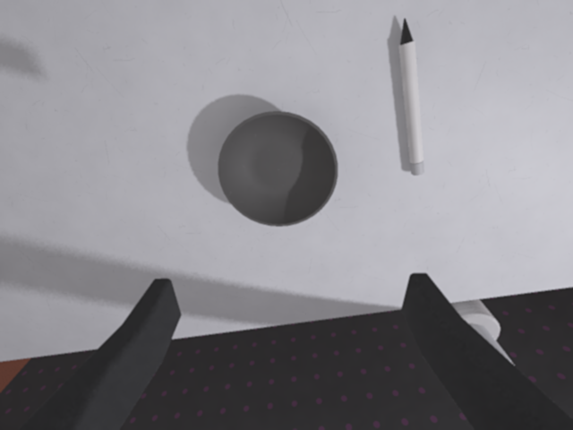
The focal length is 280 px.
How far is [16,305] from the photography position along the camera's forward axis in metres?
0.41

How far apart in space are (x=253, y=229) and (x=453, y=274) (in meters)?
0.28

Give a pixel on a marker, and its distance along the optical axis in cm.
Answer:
[411, 99], 26.8 cm

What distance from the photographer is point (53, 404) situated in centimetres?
6.6

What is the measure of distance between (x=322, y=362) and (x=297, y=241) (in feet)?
1.25

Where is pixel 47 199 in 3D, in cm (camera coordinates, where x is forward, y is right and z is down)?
(33.4, -28.5, -1.9)

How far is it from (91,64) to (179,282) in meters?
0.27

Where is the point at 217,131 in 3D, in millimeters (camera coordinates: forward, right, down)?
(296, -73, -88)

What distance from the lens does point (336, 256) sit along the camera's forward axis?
0.37 m

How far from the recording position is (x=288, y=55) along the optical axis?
10.38 inches

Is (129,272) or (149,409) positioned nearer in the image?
(129,272)

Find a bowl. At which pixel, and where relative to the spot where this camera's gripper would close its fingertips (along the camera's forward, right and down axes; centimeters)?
(277,168), offset (20.2, -1.1, -8.3)

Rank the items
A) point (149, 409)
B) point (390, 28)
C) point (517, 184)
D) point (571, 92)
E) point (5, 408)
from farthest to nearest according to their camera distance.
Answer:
point (5, 408), point (149, 409), point (517, 184), point (571, 92), point (390, 28)

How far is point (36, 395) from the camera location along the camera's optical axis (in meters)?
0.67

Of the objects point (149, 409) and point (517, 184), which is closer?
point (517, 184)

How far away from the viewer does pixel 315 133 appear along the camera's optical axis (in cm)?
27.3

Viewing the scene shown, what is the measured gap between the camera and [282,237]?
1.170 feet

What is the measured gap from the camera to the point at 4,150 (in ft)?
1.01

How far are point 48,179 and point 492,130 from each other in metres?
0.49
